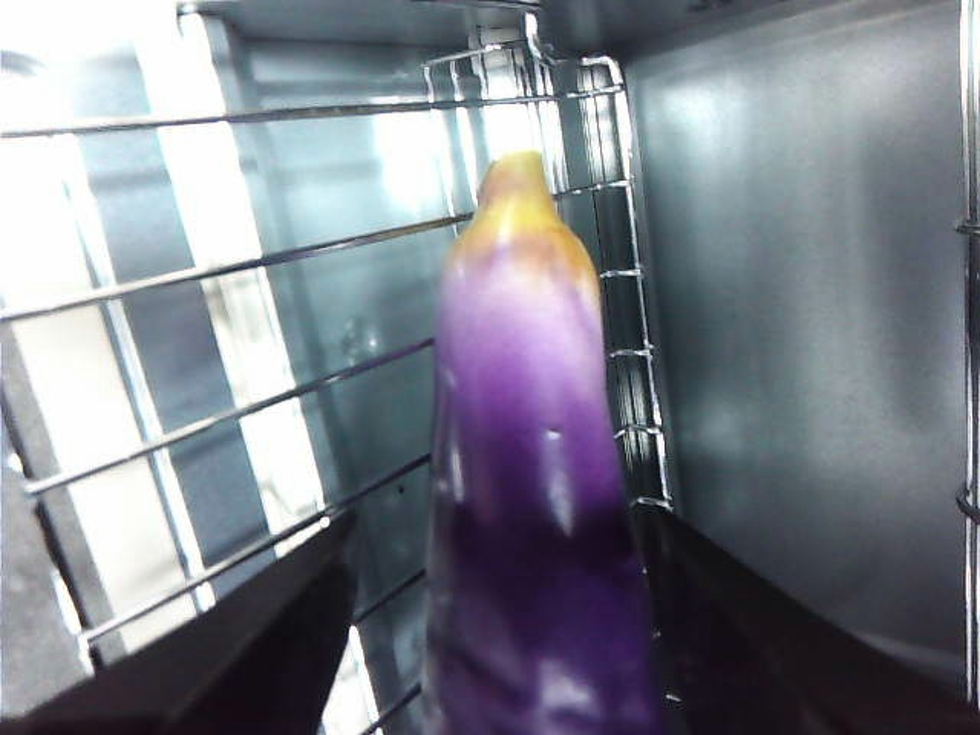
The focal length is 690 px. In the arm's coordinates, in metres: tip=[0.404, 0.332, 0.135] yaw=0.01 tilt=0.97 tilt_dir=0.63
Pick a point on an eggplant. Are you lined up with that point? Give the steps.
Eggplant: pixel (521, 461)
Spot straight below the gripper: (507, 531)
Error right in the image: about -0.013 m (measured parallel to the ground, though from here the point appears right of the landing spot)
Error up in the image: about 0.012 m
Image right, in the arm's axes = (cos(yaw), sin(yaw)) = (cos(0.01), sin(0.01)) = (1.000, 0.010)
Image up, in the arm's axes = (-sin(yaw), cos(yaw)) = (-0.010, 1.000)
Move = error right * image right + error up * image up = -0.013 * (1.000, 0.010) + 0.012 * (-0.010, 1.000) = (-0.013, 0.012) m
New position = tip + move = (0.404, 0.332) + (-0.013, 0.012) = (0.391, 0.344) m
Distance to move = sqrt((-0.013)^2 + 0.012^2) = 0.018 m
Lined up (within 0.02 m)? 0.018 < 0.02, so yes
